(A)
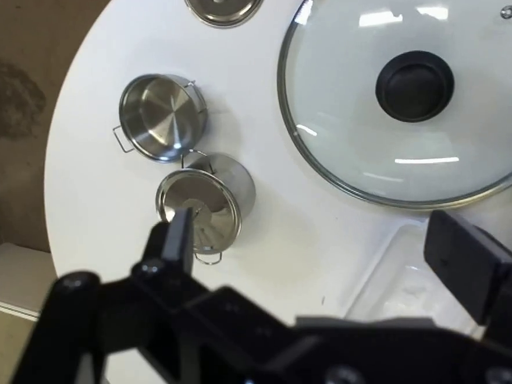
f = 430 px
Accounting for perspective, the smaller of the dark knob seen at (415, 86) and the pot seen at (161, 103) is the dark knob.
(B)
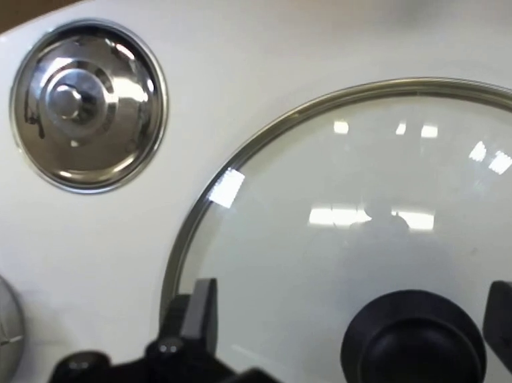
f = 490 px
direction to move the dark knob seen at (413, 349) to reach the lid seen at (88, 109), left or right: left
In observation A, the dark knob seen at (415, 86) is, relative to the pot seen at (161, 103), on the right.
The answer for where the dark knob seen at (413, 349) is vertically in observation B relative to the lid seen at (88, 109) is down.
